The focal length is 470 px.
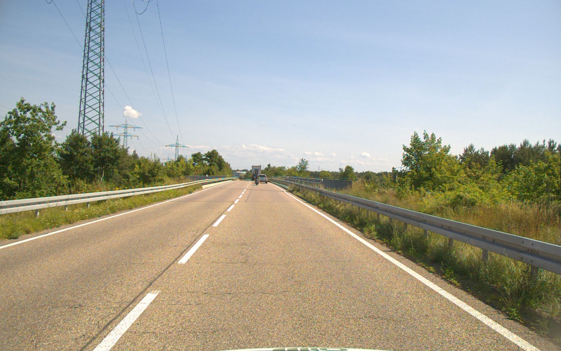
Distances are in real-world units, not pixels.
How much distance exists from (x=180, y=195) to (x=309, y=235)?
2202cm

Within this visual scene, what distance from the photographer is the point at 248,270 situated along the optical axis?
773 centimetres

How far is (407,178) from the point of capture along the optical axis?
28338 millimetres

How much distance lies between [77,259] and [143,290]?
283 cm

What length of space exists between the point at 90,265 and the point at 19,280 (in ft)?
4.14

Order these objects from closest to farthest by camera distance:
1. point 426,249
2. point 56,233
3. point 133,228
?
point 426,249 < point 56,233 < point 133,228

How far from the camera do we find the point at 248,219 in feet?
54.6

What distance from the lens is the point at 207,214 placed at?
1848 cm

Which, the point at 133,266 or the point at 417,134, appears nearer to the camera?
the point at 133,266

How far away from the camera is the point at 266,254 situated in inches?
365

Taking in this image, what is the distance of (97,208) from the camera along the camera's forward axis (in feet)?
54.9

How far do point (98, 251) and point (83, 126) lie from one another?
198 feet

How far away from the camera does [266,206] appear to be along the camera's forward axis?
23080 millimetres

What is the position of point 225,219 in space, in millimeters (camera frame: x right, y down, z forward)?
(-2076, 1556, 16523)

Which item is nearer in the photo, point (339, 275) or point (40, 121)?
point (339, 275)

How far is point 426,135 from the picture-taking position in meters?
30.5

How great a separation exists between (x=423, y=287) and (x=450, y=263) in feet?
4.20

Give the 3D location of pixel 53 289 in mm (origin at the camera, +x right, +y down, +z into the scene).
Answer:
(-3066, 1466, 6244)

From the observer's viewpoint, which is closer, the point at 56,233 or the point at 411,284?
the point at 411,284

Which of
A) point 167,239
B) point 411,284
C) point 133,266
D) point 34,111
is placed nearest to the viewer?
point 411,284

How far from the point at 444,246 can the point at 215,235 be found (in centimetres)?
596

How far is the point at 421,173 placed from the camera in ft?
91.3

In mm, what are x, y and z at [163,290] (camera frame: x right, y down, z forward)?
(-1633, 1500, 6332)
